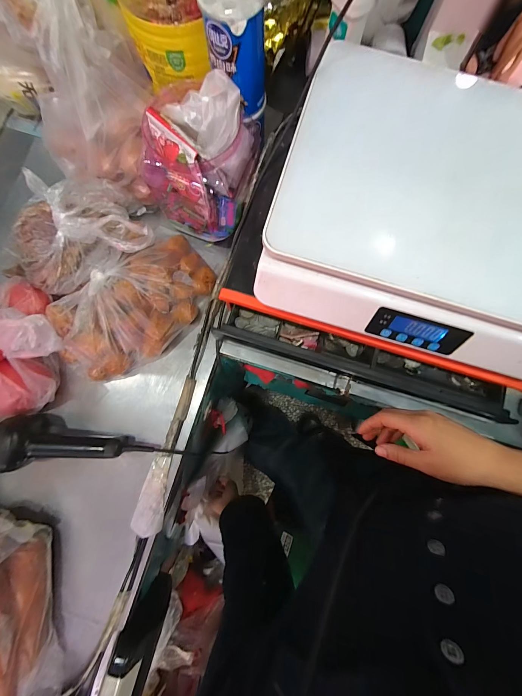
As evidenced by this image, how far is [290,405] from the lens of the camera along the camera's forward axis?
127.7 centimetres

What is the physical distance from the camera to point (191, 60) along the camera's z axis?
1.165ft

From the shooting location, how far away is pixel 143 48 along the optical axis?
0.359 meters

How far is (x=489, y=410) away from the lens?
367 millimetres

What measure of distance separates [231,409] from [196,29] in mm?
595

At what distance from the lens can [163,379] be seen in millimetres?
448

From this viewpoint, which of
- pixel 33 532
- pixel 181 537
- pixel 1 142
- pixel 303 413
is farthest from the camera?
pixel 303 413

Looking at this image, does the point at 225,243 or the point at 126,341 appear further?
the point at 225,243

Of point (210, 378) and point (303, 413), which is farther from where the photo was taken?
point (303, 413)

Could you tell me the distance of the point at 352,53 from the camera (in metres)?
0.293

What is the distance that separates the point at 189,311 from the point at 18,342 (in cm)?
19.9

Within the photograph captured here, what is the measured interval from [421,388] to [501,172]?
25.5cm

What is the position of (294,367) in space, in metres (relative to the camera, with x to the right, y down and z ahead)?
(0.053, 0.031, 0.450)

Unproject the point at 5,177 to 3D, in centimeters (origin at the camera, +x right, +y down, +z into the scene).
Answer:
(-44.5, -29.6, 49.7)

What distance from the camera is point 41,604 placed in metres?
0.371

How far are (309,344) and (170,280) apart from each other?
221mm

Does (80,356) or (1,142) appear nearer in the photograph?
(80,356)

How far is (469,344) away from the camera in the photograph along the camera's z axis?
300 millimetres

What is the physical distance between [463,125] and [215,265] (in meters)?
0.361

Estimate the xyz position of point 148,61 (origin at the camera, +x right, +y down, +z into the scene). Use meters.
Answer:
(-0.146, -0.372, 0.371)

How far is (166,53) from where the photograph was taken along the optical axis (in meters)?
0.351

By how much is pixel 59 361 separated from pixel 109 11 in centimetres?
46.9

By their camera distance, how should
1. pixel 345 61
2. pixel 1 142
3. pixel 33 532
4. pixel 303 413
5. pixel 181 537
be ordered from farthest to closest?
1. pixel 303 413
2. pixel 181 537
3. pixel 1 142
4. pixel 33 532
5. pixel 345 61
